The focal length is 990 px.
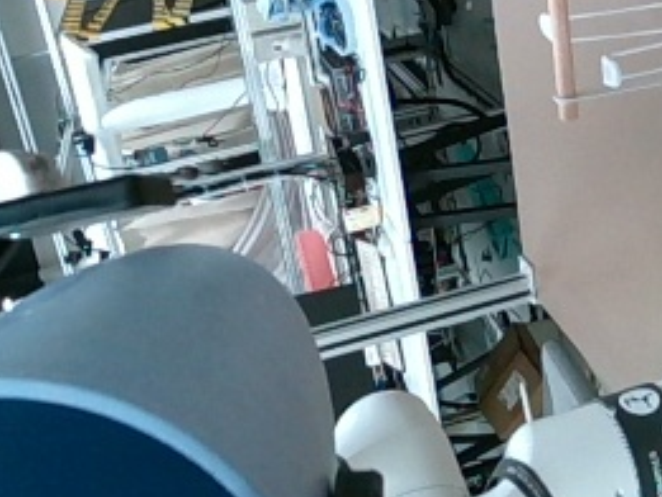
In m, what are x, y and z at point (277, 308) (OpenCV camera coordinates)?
(-0.010, 0.011, 0.192)

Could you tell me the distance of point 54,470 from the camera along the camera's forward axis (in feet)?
0.664

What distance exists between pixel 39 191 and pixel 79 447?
6.9 centimetres

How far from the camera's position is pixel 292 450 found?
0.150 metres

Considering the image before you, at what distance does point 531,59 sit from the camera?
51.56 inches

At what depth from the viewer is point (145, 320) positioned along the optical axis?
0.154m

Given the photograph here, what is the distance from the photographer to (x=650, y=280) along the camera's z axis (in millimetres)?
1106

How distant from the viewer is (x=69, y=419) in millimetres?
211

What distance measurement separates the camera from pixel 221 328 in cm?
16.5

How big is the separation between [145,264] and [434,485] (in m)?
0.714

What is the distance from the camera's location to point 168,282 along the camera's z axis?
173 millimetres

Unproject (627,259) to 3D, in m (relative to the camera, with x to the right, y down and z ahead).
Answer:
(0.355, 0.013, 1.160)

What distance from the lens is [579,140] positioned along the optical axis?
1214mm

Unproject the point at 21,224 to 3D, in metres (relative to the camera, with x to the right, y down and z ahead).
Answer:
(-0.075, -0.006, 0.244)
